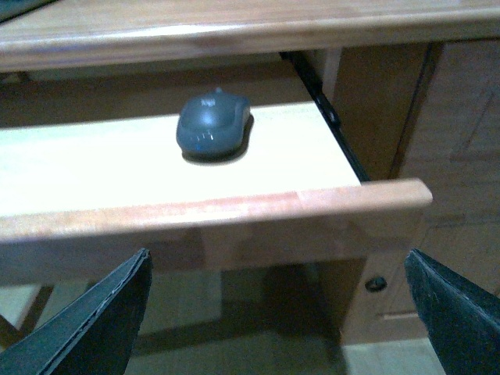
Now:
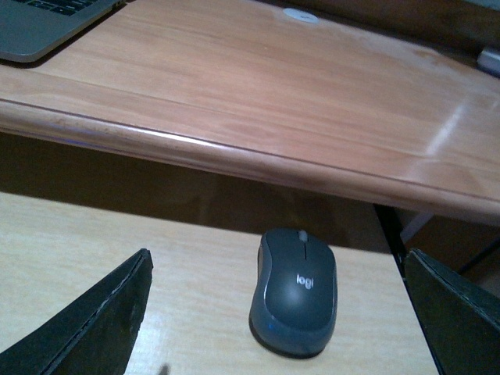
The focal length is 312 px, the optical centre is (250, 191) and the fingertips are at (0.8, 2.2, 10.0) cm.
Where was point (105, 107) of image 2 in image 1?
[43, 33]
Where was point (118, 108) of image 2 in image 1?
[55, 32]
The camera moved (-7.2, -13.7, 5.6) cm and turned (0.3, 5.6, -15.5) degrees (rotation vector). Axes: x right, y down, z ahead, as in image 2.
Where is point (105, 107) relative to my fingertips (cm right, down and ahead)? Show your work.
Same point in image 1: (43, 33)
Lens distortion: small
With the camera's turn undone = (43, 33) rotated by (-0.3, -5.6, 15.5) degrees = (52, -32)
Shift in y = -32 − 107 = -139 px
Pixels from centre = -32 − 191 = -223 px
Depth = (focal length × move down − pixels from centre × move ahead) / shift = (312 × (-13.7) − (-223) × 5.6) / (-139) = (-4274.4 − (-1248.8)) / (-139) = -3025.6 / (-139) = 21.8 cm
Right of the camera = (x − centre x) × depth / focal length = (105 − 250) × 21.8 / 312 = -10.1 cm
Down from the camera = (y − centre y) × depth / focal length = (107 − 191) × 21.8 / 312 = -5.9 cm
From the fingertips = (right, down, depth) − fingertips = (-10.1, -5.9, 21.8) − (0.8, 2.2, 10.0) = (-10.9, -8.1, 11.8) cm
Would closing now pinch that exact spot? no
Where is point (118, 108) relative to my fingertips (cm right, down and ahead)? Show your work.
Same point in image 1: (55, 32)
Lens distortion: small
With the camera's turn undone = (55, 32) rotated by (-0.3, -5.6, 15.5) degrees = (65, -29)
Shift in y = -29 − 108 = -137 px
Pixels from centre = -29 − 191 = -220 px
Depth = (focal length × move down − pixels from centre × move ahead) / shift = (312 × (-13.7) − (-220) × 5.6) / (-137) = (-4274.4 − (-1232)) / (-137) = -3042.4 / (-137) = 22.2 cm
Right of the camera = (x − centre x) × depth / focal length = (118 − 250) × 22.2 / 312 = -9.4 cm
Down from the camera = (y − centre y) × depth / focal length = (108 − 191) × 22.2 / 312 = -5.9 cm
From the fingertips = (right, down, depth) − fingertips = (-9.4, -5.9, 22.2) − (0.8, 2.2, 10.0) = (-10.2, -8.1, 12.2) cm
Would closing now pinch that exact spot? no
